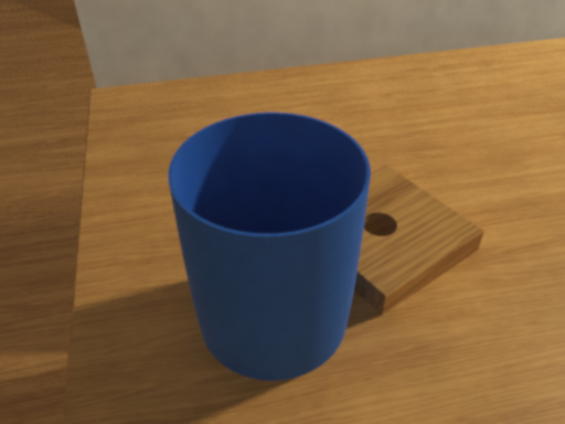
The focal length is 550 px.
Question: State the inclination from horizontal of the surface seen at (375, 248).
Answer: Approx. 0°

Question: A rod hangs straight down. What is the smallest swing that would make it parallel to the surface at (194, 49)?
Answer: Approx. 0°

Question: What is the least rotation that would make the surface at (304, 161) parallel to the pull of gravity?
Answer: Approx. 0°

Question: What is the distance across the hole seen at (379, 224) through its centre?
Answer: Approx. 2.9 centimeters

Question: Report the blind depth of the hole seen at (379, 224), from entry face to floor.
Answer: Approx. 2.0 centimeters

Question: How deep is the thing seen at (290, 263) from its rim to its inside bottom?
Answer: Approx. 14.1 centimeters

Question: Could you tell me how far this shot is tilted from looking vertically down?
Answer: Approx. 48°

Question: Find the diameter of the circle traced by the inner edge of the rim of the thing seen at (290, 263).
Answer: Approx. 11.5 centimeters

